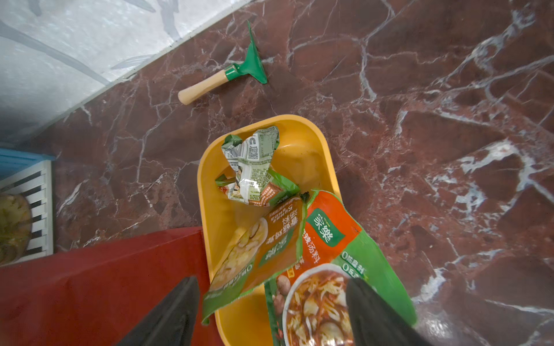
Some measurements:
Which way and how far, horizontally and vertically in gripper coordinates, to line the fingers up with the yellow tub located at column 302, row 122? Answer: right: 3.3 centimetres and up: 4.0 centimetres
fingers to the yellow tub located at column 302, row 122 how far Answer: 16.1 centimetres
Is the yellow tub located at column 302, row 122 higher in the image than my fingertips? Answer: yes
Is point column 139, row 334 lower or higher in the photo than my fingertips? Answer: lower
